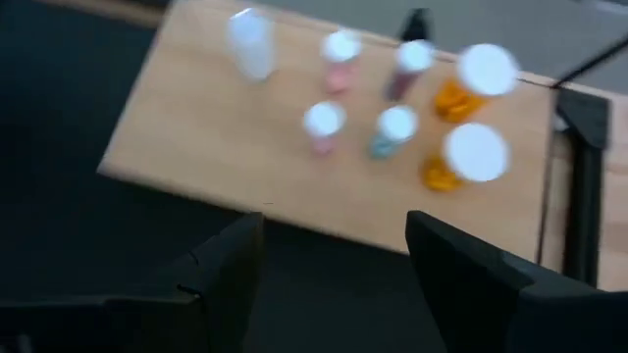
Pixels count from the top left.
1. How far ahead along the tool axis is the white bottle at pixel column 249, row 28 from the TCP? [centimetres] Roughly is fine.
19 cm
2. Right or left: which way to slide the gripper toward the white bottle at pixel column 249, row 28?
left
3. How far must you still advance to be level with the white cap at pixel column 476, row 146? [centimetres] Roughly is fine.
13 cm
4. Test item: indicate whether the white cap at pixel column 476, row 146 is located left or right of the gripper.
right
